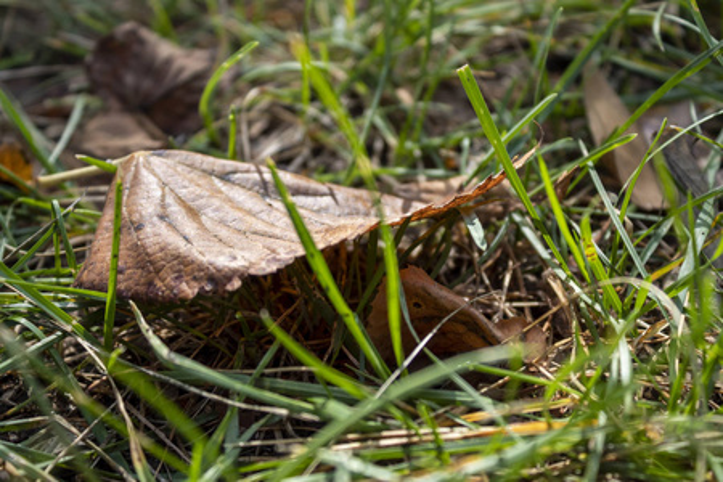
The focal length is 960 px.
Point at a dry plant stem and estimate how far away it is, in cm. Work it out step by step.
Position in the image: (73, 174)
Edge pixels: (37, 183), (129, 156)
Size in pixels = sqrt((129 - 37)^2 + (183 - 156)^2) = 96 px
Physical size ≈ 1.9 cm
Distance from the camera = focal length * physical size / size in pixels = 960 * 1.9 / 96 = 19.0 cm
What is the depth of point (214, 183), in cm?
16.7
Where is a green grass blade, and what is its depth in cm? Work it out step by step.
Position in the image: (326, 277)
Edge pixels: (267, 161), (381, 375)
Size in pixels = sqrt((381 - 267)^2 + (375 - 161)^2) = 242 px
Physical size ≈ 3.4 cm
Distance from the camera = focal length * physical size / size in pixels = 960 * 3.4 / 242 = 13.5 cm
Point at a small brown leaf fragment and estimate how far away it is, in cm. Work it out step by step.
Position in the image: (224, 225)
Edge pixels: (92, 245), (503, 177)
Size in pixels = sqrt((503 - 92)^2 + (245 - 177)^2) = 417 px
Physical size ≈ 6.8 cm
Distance from the camera = focal length * physical size / size in pixels = 960 * 6.8 / 417 = 15.7 cm
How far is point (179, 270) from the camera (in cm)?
14.6
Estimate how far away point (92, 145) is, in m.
0.23
